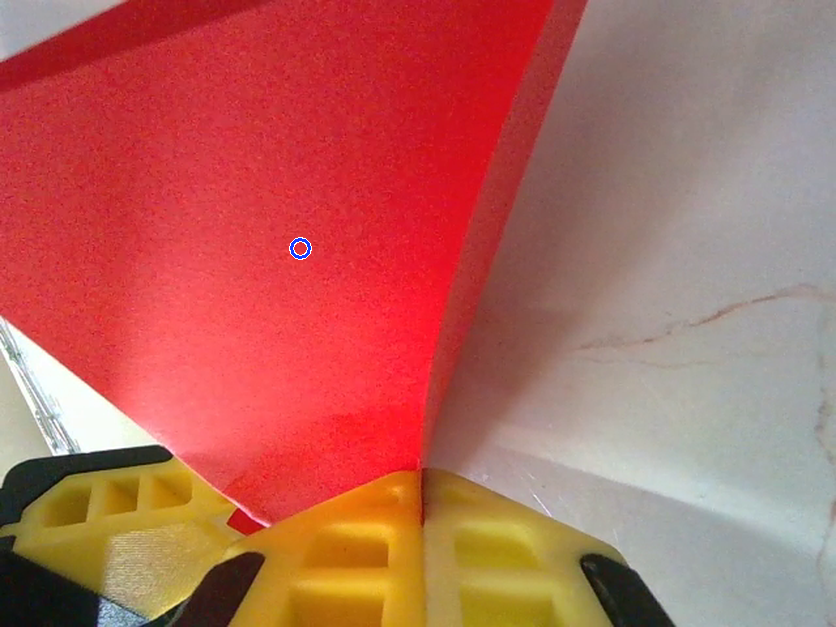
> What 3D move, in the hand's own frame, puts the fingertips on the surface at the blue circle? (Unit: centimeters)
2.0 cm to the left, 4.5 cm up and 0.8 cm forward in the gripper frame.
